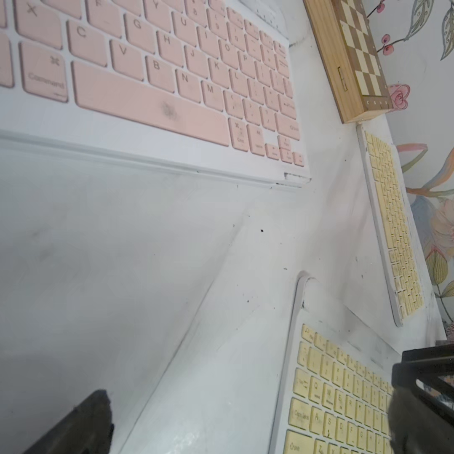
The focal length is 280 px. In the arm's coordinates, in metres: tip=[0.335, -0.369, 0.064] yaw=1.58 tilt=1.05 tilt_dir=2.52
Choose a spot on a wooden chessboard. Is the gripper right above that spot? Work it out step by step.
Wooden chessboard: at (340, 27)
Where the gripper would land: (173, 390)
Offset right in the picture ≈ 0.151 m
Offset up in the picture ≈ 0.321 m
Picture right, in the arm's axes = (cos(yaw), sin(yaw)) = (cos(1.58), sin(1.58)) = (-0.009, 1.000)
Picture up, in the arm's axes = (-sin(yaw), cos(yaw)) = (-1.000, -0.009)
Move = offset right × picture right + offset up × picture up = 0.151 × (-0.009, 1.000) + 0.321 × (-1.000, -0.009) = (-0.322, 0.148) m
Goal = tip + move = (0.335, -0.369) + (-0.322, 0.148) = (0.013, -0.221) m
Distance to move = √((-0.322)² + 0.148²) = 0.354 m
Lined up (within 0.02 m)? 0.354 ≥ 0.02, so no
